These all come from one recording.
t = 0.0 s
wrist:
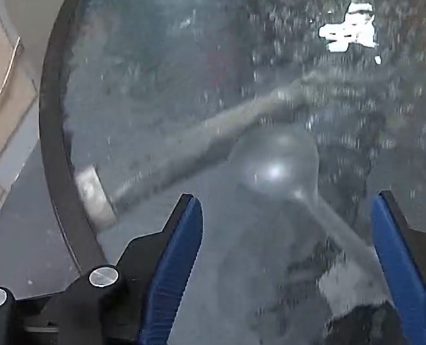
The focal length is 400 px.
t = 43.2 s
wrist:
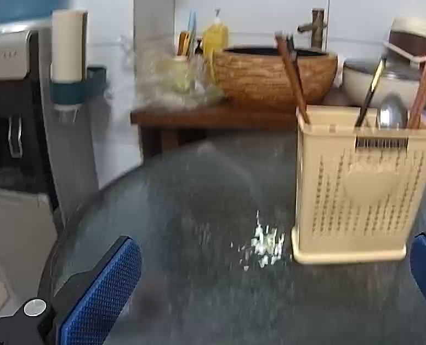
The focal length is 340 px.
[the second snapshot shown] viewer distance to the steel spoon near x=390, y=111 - 32.6 centimeters
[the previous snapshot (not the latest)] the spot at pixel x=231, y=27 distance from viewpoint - 22.9 centimeters
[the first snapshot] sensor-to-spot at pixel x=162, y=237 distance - 10.3 centimeters
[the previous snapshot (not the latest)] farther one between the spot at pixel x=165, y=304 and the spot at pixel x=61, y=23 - the spot at pixel x=61, y=23
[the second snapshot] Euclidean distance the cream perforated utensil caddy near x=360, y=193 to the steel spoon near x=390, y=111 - 10.2 centimeters
